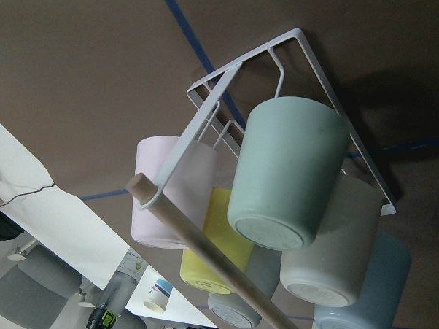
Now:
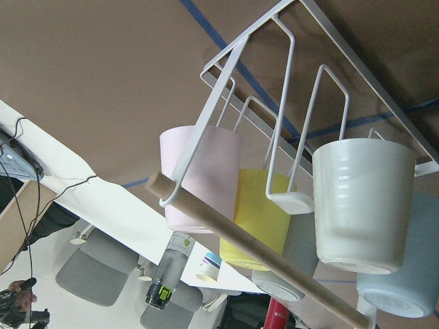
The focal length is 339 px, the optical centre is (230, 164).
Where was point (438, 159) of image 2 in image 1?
[394, 203]
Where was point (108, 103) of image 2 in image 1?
[84, 109]
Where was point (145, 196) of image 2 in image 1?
[103, 212]
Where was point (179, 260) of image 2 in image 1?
[127, 284]
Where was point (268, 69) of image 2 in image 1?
[251, 98]
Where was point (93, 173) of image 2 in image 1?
[49, 183]
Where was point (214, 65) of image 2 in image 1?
[202, 84]
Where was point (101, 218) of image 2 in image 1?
[48, 233]
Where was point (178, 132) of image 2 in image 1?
[159, 143]
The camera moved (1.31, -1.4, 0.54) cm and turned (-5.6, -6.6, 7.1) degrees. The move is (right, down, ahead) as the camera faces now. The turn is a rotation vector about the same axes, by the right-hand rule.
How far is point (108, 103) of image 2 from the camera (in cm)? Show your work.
In image 1: (84, 109)
Lens distortion: small
Without the rotation = (84, 109) rotated by (5.6, 6.6, -7.1) degrees = (119, 93)
Shift in x = 119 - 108 = 11 px
Pixels from centre = 119 - 230 = -111 px
Depth = (focal length * move right - pixels from centre * move ahead) / shift = (339 * 1.31 - (-111) * 0.54) / 11 = (444.09 - (-59.94)) / 11 = 504.03 / 11 = 45.8 cm
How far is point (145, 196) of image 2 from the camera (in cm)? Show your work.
In image 1: (103, 212)
Lens distortion: small
Without the rotation = (103, 212) rotated by (5.6, 6.6, -7.1) degrees = (151, 190)
Shift in x = 151 - 145 = 6 px, too small to triangulate
Depth ~ 66.8 cm
